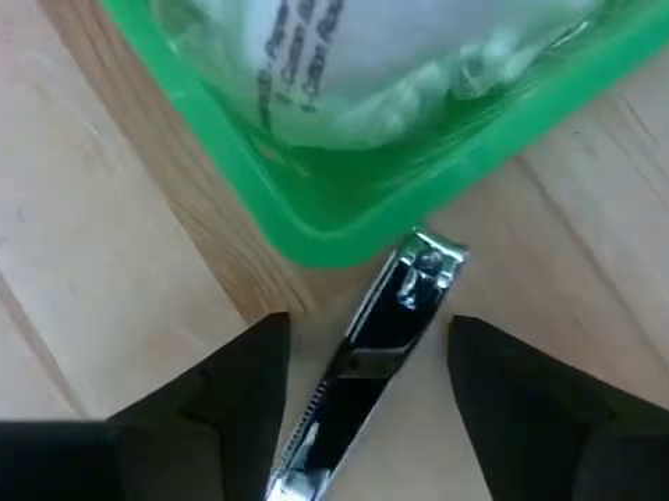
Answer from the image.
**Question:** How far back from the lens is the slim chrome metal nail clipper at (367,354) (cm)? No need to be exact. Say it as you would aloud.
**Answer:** ten centimetres

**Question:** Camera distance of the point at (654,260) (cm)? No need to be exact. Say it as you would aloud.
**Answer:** ten centimetres

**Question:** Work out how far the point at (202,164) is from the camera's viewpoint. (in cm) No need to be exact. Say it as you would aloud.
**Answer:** ten centimetres

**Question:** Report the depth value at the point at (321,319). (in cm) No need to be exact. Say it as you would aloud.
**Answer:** ten centimetres

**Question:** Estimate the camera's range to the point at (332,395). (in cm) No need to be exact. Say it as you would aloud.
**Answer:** ten centimetres

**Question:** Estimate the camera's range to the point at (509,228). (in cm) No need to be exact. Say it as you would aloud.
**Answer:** ten centimetres

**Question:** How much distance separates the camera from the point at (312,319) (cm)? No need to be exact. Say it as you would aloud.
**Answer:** ten centimetres

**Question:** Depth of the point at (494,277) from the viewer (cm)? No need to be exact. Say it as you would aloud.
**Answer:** ten centimetres

